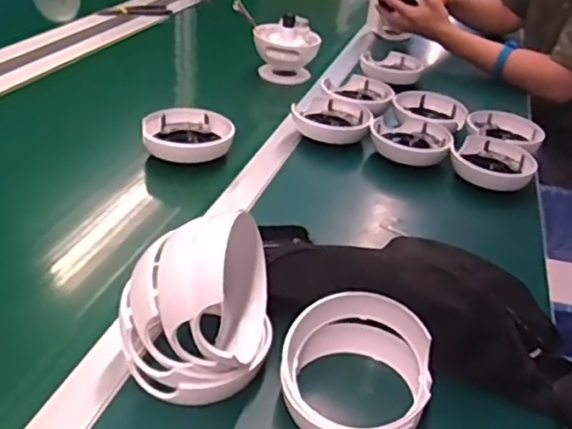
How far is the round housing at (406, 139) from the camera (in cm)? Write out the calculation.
Endpoints: (370, 134), (452, 144)
Actual span ≈ 11.9 cm
Apparent span = sqrt((452 - 370)^2 + (144 - 134)^2) = 83 px
Focal length ≈ 630 px
Depth = focal length * actual span / apparent span = 630 * 11.9 / 83 = 90.3 cm
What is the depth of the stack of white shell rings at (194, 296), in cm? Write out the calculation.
Endpoints: (200, 216), (199, 406)
Actual span ≈ 14.8 cm
Apparent span = sqrt((200 - 199)^2 + (406 - 216)^2) = 190 px
Depth = focal length * actual span / apparent span = 630 * 14.8 / 190 = 49.1 cm
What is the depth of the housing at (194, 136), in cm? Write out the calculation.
Endpoints: (141, 135), (235, 135)
Actual span ≈ 12.3 cm
Apparent span = 235 - 141 = 94 px
Depth = focal length * actual span / apparent span = 630 * 12.3 / 94 = 82.4 cm
